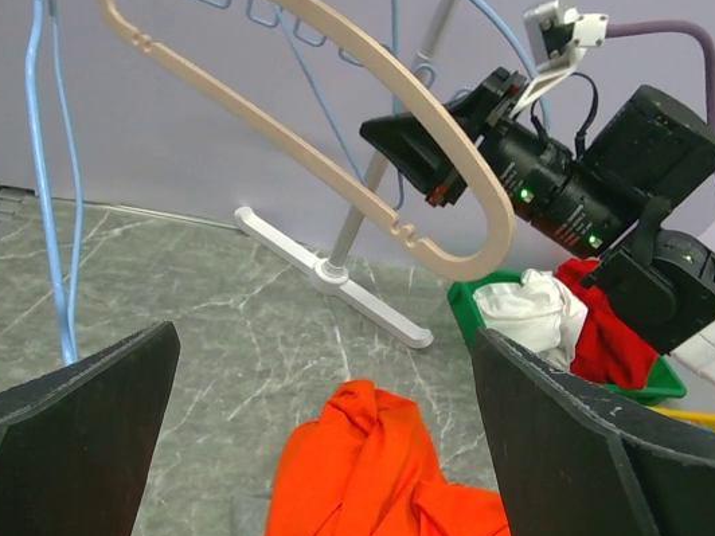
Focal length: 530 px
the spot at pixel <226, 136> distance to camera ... 77.2 cm.
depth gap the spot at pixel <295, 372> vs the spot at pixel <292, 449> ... 13.2 cm.
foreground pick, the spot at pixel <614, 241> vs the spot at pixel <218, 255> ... The spot at pixel <614, 241>.
